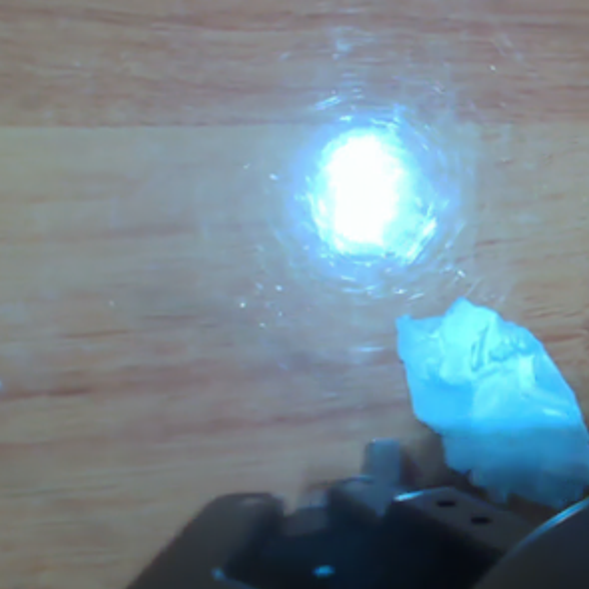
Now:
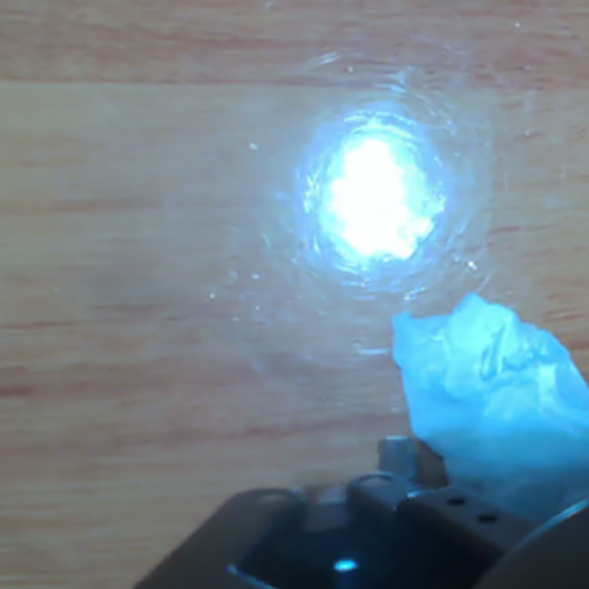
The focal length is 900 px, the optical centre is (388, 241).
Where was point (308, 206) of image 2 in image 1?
[321, 226]
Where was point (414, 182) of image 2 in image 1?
[409, 204]
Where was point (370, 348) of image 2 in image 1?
[377, 346]
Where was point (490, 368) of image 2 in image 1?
[478, 360]
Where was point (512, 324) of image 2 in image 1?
[495, 323]
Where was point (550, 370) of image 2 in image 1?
[528, 360]
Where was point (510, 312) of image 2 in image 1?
[493, 313]
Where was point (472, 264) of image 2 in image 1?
[460, 272]
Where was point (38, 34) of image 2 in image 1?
[88, 87]
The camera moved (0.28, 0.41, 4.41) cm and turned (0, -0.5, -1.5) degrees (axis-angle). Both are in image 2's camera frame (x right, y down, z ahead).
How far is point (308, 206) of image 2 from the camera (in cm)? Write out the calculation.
Same point in image 1: (321, 226)
Lens distortion: small
Without the rotation = (321, 226) rotated by (0, 0.5, 1.5) degrees = (329, 224)
Shift in x = 329 - 308 = 21 px
Pixels from centre = 329 - 388 = -59 px
Depth = (focal length · move right - pixels from centre · move ahead) / shift = (900 · 0.28 - (-59) · 4.41) / 21 = (252 - (-260.19)) / 21 = 512.19 / 21 = 24.4 cm
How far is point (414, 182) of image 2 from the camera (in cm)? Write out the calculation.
Same point in image 1: (409, 204)
Lens distortion: small
Without the rotation = (409, 204) rotated by (0, 0.5, 1.5) degrees = (418, 205)
Shift in y = 205 - 182 = 23 px
Pixels from centre = 205 - 241 = -36 px
Depth = (focal length · move down - pixels from centre · move ahead) / shift = (900 · 0.41 - (-36) · 4.41) / 23 = (369 - (-158.76)) / 23 = 527.76 / 23 = 22.9 cm
